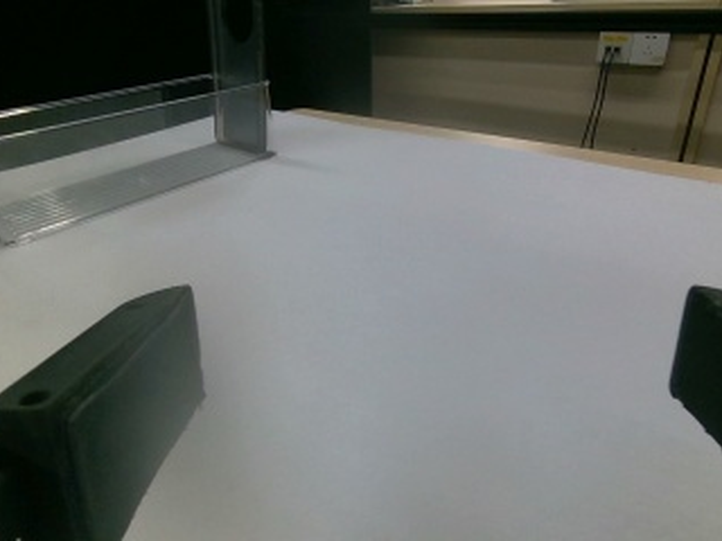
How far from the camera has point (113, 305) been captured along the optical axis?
0.28 m

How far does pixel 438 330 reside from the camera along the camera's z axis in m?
0.24

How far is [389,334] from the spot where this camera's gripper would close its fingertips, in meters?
0.13

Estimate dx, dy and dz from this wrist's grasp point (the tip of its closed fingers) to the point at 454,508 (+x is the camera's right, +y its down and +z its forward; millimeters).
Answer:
(16, 70, 47)

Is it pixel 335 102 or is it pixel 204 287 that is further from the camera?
pixel 335 102

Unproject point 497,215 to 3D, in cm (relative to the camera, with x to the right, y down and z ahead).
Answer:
(9.9, -4.0, 34.7)

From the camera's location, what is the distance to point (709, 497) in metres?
0.15

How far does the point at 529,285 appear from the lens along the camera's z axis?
266mm

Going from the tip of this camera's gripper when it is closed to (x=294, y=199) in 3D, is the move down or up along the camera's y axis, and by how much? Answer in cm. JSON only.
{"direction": "up", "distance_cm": 6.6}

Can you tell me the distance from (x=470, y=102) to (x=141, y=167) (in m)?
1.43

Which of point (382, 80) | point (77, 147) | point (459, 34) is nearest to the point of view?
point (77, 147)

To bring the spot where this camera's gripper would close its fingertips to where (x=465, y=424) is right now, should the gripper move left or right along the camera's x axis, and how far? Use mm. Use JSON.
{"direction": "right", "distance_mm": 26}

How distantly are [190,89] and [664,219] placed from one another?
0.45m

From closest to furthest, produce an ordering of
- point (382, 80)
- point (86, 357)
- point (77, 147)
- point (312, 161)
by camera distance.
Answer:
point (86, 357), point (77, 147), point (312, 161), point (382, 80)

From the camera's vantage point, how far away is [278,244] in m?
0.33

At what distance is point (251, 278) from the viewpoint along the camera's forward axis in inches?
11.72

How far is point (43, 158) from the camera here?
35.1 cm

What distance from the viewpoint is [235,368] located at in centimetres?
22.8

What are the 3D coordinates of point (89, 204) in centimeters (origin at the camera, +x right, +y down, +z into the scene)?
(-20.8, -5.1, 38.6)

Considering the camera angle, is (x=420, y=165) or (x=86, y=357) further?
(x=420, y=165)

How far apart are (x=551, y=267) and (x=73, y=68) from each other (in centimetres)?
106.0

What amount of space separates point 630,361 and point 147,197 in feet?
1.25

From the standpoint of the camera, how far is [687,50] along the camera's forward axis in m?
1.21

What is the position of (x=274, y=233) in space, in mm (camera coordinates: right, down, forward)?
(-60, -26, 349)

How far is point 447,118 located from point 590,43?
514 mm

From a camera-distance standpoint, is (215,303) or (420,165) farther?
(420,165)

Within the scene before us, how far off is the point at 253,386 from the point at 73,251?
0.21 metres
